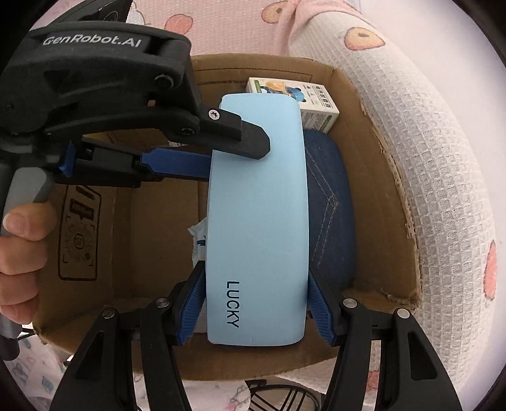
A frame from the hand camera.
The span of the light blue case from edge to edge is 2.2 in.
The 3D distance between the light blue case at pixel <257, 244> and the cardboard box at pixel <318, 110> comes to 5.5 in.
For the light blue case versus the cardboard box at pixel <318, 110>, the deeper object is the cardboard box.
